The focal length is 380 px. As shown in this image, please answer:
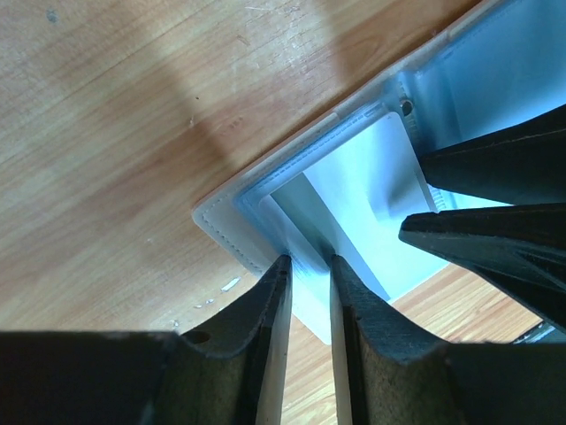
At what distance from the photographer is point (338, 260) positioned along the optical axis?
0.133 metres

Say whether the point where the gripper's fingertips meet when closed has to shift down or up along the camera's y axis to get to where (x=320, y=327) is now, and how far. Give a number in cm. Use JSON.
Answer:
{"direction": "down", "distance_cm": 3.6}

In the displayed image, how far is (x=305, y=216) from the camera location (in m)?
0.140

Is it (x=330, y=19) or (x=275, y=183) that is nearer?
(x=330, y=19)

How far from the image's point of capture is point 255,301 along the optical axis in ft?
0.316

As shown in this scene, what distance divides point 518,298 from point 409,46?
0.091 meters

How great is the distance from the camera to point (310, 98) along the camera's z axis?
0.121 m

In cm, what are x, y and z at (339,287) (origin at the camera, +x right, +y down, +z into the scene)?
(1.6, 2.1, 10.8)

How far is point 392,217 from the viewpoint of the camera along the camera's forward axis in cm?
14.6

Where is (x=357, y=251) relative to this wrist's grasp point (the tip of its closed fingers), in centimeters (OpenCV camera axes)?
(2.0, -0.3, 0.4)

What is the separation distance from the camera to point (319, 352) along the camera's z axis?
0.199 m

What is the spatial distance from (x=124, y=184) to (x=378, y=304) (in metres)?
0.081

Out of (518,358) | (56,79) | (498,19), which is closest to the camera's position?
(518,358)

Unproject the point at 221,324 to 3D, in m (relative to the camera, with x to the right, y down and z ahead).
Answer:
(-0.013, 0.024, 0.082)

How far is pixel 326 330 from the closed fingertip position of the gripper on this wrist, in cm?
5.3

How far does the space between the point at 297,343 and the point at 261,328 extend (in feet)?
0.385

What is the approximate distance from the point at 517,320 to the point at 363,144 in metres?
0.220

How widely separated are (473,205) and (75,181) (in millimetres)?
148

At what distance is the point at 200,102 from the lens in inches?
4.37

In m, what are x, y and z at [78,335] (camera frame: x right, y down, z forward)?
(-0.018, 0.011, 0.034)

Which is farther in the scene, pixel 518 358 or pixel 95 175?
pixel 95 175

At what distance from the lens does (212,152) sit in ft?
0.394

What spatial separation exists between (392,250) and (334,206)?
36 millimetres

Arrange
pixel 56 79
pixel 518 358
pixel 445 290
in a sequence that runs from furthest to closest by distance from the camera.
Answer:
pixel 445 290, pixel 56 79, pixel 518 358

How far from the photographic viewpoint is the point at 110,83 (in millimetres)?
101

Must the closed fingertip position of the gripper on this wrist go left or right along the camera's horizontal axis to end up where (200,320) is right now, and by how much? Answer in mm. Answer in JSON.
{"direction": "left", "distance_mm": 44}
